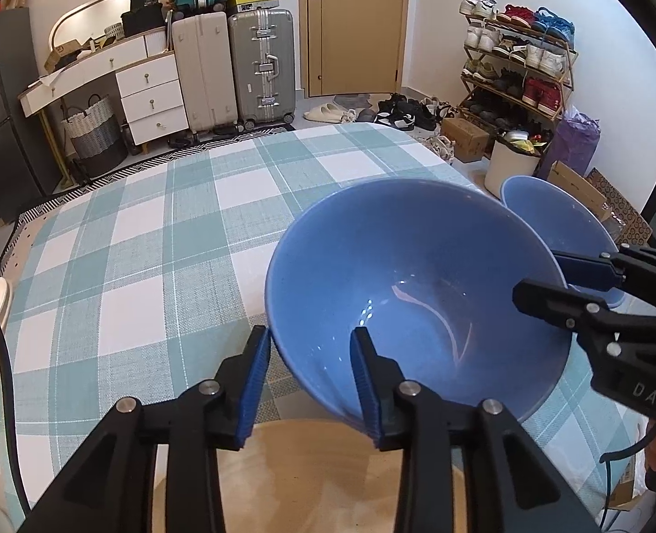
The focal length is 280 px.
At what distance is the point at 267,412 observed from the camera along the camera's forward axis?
0.713ft

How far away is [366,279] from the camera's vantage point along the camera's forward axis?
0.789ft

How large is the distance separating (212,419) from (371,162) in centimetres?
49.4

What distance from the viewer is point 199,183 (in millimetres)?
436

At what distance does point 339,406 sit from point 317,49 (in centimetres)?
289.5

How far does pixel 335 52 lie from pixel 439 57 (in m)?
1.04

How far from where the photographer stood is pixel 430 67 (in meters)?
2.23

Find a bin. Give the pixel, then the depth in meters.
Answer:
[510,166], 1.275 meters

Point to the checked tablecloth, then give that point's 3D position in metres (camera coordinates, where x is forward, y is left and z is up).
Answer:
(157,249), at (0.334, 0.233, 0.023)

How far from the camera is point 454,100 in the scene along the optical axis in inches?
83.91

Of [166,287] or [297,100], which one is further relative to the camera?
[297,100]

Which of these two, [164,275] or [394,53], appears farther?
[394,53]

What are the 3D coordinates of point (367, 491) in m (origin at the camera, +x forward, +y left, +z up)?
(0.161, -0.034, -0.171)

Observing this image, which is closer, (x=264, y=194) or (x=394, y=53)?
(x=264, y=194)

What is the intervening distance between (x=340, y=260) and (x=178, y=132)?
2.14m

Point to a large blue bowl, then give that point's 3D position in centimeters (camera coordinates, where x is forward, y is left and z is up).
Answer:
[409,272], at (25.0, -7.5, -0.5)

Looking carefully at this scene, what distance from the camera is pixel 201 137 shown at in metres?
1.78

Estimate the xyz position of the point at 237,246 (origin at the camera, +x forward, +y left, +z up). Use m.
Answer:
(0.342, 0.115, 0.026)

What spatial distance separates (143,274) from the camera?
0.996 ft

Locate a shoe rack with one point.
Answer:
(519, 65)

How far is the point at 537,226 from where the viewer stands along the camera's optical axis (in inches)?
12.49
